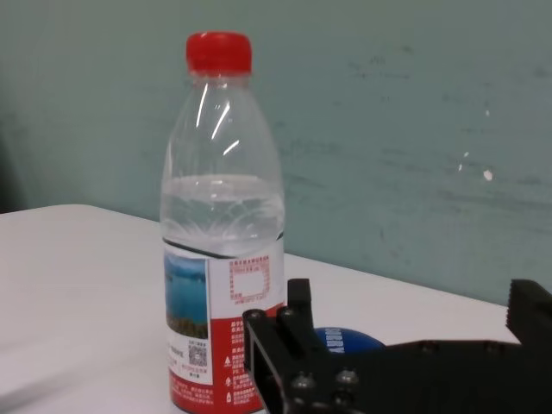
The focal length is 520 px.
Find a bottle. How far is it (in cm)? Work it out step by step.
Location: (221, 187)
Opposite edges: (160, 222), (283, 222)
Apparent size = 283 − 160 = 123 px
Physical size ≈ 6.2 cm
Distance from the camera = focal length × physical size ÷ apparent size = 520 × 6.2 ÷ 123 = 26.2 cm
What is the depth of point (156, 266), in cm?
60.9
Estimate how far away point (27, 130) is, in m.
1.027
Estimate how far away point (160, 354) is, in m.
0.405
